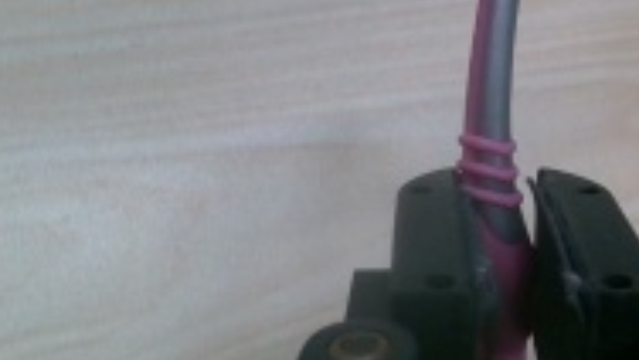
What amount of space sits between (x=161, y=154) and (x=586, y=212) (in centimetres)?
11.1

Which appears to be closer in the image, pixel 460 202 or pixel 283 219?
pixel 460 202

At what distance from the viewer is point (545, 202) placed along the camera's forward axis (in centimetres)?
9.5

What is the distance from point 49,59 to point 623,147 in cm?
14.6

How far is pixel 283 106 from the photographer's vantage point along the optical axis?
0.182m

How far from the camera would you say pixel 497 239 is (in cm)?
9.4

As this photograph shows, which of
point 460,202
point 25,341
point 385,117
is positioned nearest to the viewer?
point 460,202

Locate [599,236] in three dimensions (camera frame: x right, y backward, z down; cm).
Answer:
(3.3, -8.3, 0.7)

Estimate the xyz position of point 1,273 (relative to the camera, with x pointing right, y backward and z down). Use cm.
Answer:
(-6.6, -16.7, 2.0)

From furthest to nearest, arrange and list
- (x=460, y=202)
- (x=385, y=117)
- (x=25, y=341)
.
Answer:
(x=385, y=117), (x=25, y=341), (x=460, y=202)

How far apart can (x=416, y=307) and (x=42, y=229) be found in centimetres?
11.6

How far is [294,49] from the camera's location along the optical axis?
0.185m

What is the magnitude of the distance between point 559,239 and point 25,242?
123 millimetres

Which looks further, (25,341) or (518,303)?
(25,341)

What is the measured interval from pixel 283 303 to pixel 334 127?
0.044m

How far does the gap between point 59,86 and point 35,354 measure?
0.194 feet

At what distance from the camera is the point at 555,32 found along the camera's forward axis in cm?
19.7

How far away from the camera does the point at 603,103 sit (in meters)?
0.195

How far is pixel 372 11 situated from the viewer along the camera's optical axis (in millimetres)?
190

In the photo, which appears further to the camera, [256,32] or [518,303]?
[256,32]

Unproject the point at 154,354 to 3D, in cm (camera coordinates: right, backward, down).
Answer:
(-3.5, -16.8, 3.8)

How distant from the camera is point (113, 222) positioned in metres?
0.171

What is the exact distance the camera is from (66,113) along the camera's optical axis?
17.4 cm
